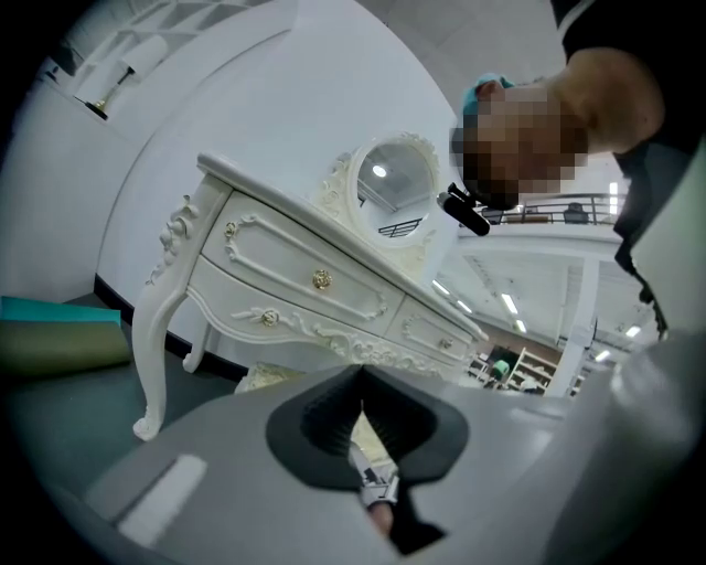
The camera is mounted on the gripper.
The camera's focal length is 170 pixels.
What is the depth value of the point at pixel (298,270) (cm)?
Answer: 25.5
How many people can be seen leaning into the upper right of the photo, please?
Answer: There is one person there.
Compute the depth of the spot at pixel (397,354) in camera coordinates. Use cm.
Answer: 39.3
how far is the point at pixel (298,270) from the spot at pixel (227,246) in real life
Use cm.
Answer: 11.4
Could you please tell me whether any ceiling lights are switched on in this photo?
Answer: Yes, several ceiling lights are on in the background.
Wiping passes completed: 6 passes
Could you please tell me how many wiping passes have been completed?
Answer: 6 wiping passes have been completed.
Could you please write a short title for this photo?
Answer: Ornate White Dressing Table in a Bright Indoor Space.
